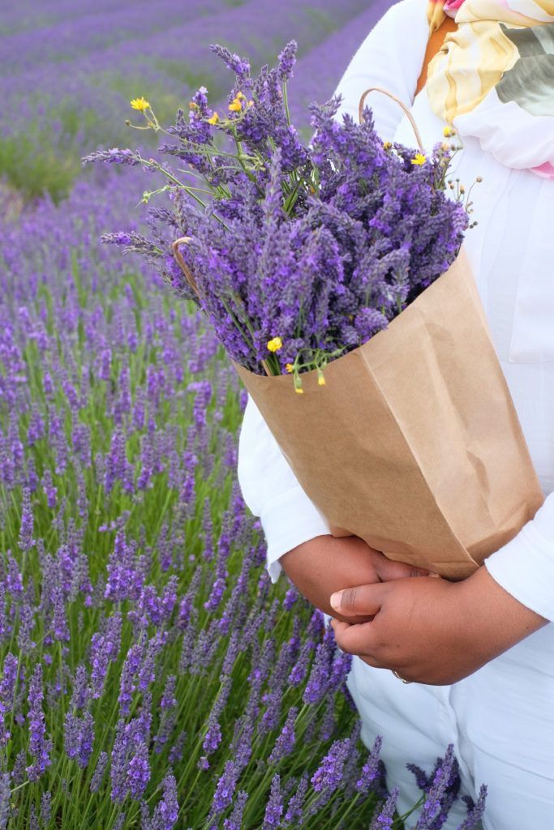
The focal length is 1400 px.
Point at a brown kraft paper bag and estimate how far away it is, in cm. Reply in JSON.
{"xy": [412, 436], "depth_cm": 107.5}
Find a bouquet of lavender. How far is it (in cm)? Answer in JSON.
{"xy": [332, 304], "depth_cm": 104.7}
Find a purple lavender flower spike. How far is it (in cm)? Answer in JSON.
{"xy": [37, 728], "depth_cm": 127.3}
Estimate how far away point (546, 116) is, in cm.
115.1
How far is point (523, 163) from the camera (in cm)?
115.0
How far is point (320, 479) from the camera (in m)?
1.139
